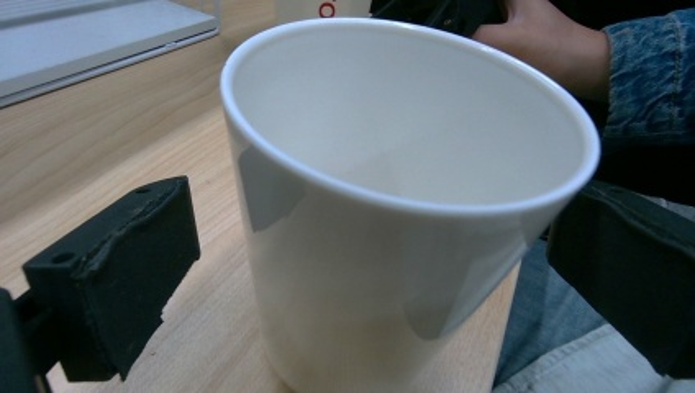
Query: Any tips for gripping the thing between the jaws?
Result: Close slowly and evenly on its smooth, tapered sides, and keep it upright in case it slips.
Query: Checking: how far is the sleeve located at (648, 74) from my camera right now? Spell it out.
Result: Twenty-seven centimetres
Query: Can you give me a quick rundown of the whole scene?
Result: A plain white cup sits between two dark gripper jaws, close to the edge of a table. Behind it there's a flat pale object at the upper left and another light item with red marking at the top. A person in a denim sleeve is on the right, with a hand near a black object.
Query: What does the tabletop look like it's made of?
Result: It looks like light wood or a wood-grain laminate.
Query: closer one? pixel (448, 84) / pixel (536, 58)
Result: Pixel (448, 84)
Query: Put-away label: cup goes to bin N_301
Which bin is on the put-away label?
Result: Bin N_301
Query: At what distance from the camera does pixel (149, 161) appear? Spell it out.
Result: Twenty centimetres
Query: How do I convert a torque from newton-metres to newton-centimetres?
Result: Multiply the newton-metre value by 100.
